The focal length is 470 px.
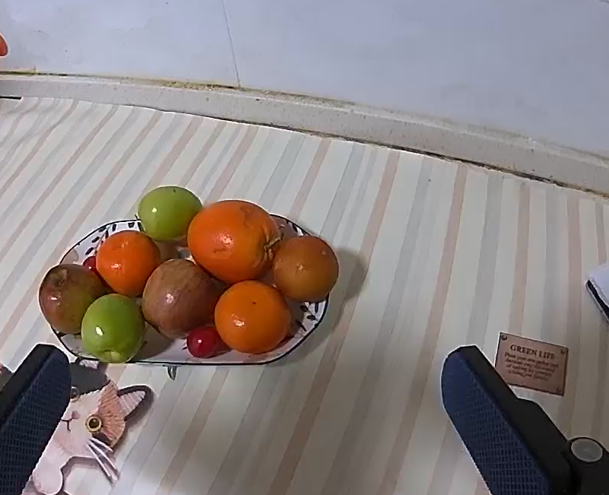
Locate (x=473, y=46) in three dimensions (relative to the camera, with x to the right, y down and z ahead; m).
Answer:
(0.173, -0.195, 0.416)

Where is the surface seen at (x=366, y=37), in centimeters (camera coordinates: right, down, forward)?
(6.8, -21.5, 44.8)

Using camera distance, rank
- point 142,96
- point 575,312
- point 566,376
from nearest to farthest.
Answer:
point 566,376 < point 575,312 < point 142,96

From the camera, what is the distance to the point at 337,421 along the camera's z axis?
0.371 m

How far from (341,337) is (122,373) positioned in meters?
0.204

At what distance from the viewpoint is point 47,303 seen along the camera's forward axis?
36.6 centimetres

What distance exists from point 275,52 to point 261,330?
31.4 centimetres

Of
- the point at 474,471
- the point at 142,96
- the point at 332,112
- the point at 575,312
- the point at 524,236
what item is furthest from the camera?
the point at 142,96

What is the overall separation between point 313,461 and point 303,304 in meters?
0.139

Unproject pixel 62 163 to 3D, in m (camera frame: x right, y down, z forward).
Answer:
(-0.324, -0.112, 0.565)

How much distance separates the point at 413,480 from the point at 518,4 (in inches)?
16.61

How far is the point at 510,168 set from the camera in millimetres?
511

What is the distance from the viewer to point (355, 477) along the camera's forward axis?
0.343 m

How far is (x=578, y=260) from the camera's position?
1.445ft

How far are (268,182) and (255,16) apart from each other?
18.7 centimetres

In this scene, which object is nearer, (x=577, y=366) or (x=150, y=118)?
(x=577, y=366)

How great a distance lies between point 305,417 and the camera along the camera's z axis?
374mm

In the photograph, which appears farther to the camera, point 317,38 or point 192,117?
point 192,117

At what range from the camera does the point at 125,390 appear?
390 millimetres

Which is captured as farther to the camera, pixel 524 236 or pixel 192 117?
pixel 192 117

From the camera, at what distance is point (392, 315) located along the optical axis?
423 mm

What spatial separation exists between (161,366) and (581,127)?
499 millimetres

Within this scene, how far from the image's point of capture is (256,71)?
528 millimetres
